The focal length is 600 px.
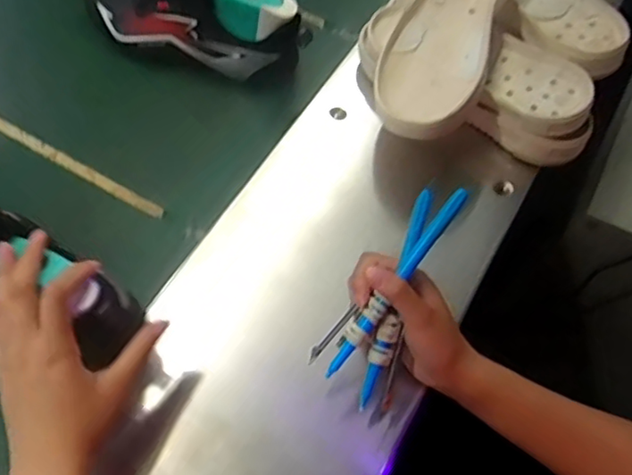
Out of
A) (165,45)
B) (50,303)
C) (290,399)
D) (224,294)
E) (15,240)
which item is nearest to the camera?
(50,303)

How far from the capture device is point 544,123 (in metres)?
0.545

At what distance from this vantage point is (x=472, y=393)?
457 millimetres

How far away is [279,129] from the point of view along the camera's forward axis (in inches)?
25.62

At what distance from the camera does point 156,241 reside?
0.587m

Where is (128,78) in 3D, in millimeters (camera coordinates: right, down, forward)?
(-201, -171, 649)

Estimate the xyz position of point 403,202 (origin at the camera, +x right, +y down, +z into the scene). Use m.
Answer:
(0.102, -0.041, 0.704)

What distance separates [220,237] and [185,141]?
0.368ft

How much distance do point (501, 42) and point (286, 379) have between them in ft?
1.244

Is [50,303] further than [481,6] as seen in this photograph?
No

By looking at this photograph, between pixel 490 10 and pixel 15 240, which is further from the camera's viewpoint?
pixel 490 10

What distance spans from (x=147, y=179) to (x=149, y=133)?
53mm

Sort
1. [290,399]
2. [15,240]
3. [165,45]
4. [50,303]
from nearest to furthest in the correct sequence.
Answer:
1. [50,303]
2. [15,240]
3. [290,399]
4. [165,45]

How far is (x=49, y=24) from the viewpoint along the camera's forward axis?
710mm

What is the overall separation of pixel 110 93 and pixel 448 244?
39.0 cm

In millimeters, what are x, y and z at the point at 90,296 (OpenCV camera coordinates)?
(-155, 41, 416)

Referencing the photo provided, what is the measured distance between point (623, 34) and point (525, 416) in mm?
363

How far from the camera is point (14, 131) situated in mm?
634

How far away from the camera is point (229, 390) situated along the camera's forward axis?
1.590ft

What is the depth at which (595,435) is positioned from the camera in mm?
462

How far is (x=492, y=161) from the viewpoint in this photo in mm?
616

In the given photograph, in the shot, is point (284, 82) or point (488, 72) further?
point (284, 82)

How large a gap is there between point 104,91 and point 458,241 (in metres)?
0.405
